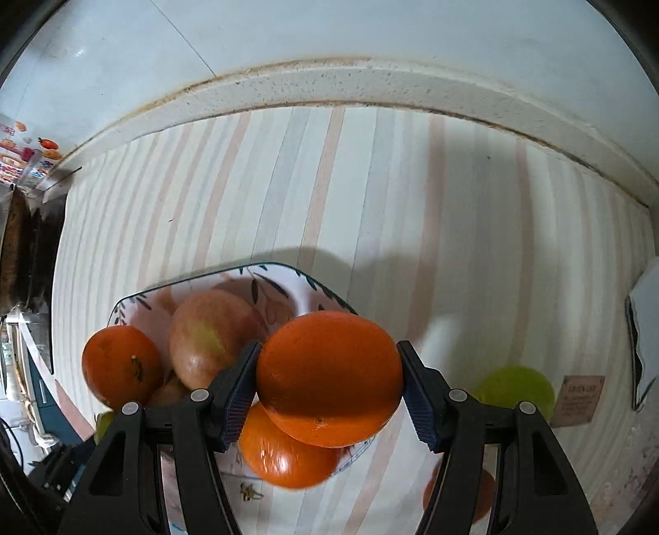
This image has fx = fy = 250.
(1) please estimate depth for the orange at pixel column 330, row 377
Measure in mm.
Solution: 82
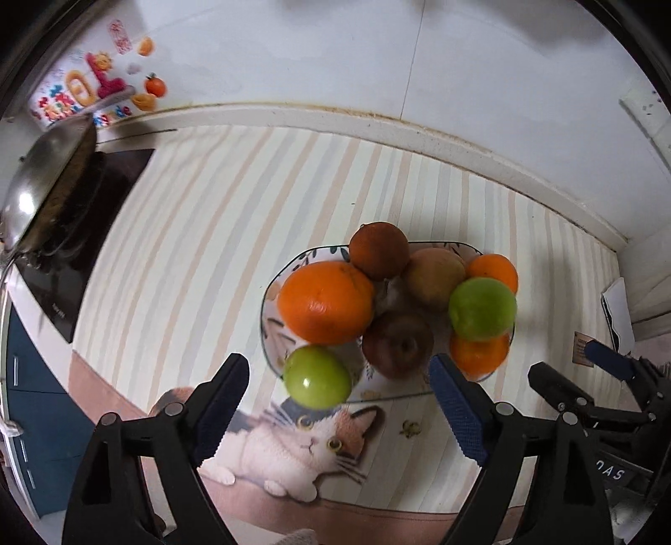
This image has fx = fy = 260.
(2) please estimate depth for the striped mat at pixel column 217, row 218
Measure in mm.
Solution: 309
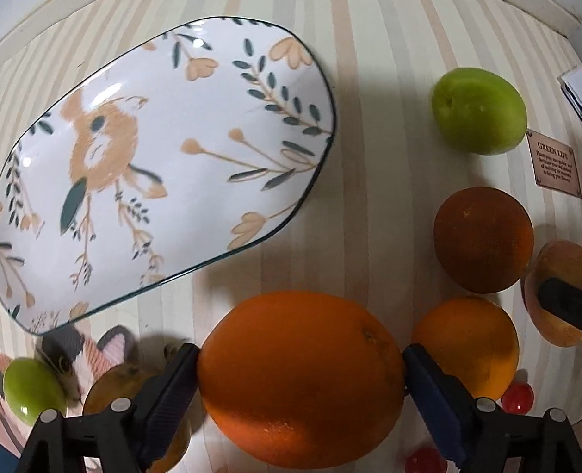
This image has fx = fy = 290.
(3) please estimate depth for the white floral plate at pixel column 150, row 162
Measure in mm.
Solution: 122
